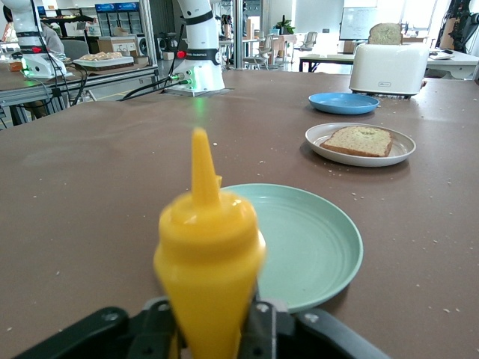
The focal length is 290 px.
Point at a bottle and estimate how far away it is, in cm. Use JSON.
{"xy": [210, 253], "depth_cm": 10.2}
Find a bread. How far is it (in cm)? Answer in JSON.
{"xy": [363, 141], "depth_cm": 54.6}
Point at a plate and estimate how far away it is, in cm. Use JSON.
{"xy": [313, 241], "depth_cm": 31.5}
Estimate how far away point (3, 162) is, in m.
0.52
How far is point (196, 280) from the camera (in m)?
0.10
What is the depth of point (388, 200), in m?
0.40
